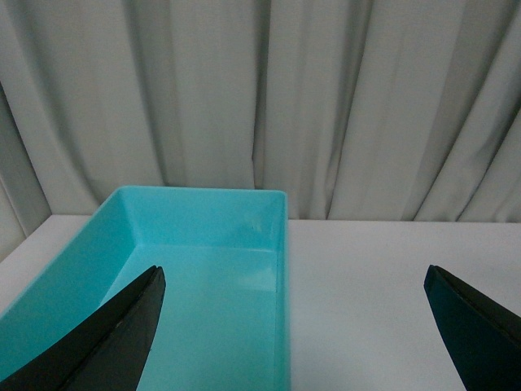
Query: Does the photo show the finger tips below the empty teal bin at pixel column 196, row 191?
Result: yes
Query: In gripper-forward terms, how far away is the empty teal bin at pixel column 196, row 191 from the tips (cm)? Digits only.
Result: 32.2
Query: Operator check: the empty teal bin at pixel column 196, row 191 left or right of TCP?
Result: left
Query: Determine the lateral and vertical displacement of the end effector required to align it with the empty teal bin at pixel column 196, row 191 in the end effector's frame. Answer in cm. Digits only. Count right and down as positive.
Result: [-9.7, 14.8]
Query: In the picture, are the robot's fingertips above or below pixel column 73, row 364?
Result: above
